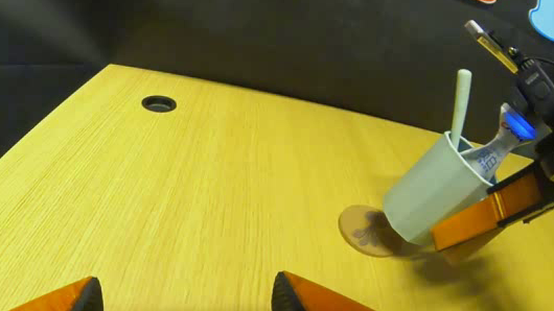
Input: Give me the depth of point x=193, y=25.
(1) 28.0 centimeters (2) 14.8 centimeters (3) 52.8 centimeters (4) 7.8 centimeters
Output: 3
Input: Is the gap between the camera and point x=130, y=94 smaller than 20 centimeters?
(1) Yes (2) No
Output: 2
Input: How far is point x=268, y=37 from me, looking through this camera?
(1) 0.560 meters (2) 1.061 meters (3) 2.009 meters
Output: 1
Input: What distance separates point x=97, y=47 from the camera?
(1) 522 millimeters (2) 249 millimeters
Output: 1
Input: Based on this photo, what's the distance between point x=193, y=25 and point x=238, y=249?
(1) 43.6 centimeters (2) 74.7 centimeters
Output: 1
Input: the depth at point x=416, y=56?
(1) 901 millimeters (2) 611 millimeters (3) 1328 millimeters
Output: 2
